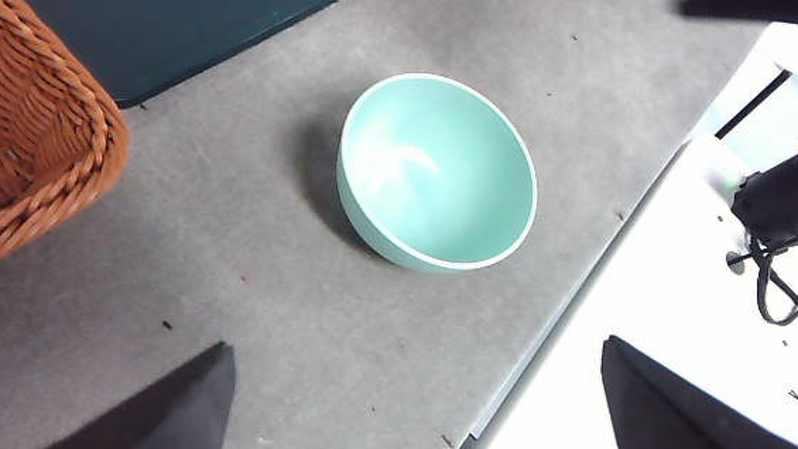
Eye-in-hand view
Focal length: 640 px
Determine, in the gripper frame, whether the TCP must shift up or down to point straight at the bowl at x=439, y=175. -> Down
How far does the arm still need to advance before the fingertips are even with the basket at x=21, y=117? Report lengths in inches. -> Approx. 7.3 inches
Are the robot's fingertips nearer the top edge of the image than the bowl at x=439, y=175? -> No
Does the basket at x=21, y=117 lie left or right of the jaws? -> Left
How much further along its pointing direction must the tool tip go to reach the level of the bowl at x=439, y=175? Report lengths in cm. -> Approx. 29.1 centimeters
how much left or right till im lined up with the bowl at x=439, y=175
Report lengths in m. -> Right by 0.012 meters
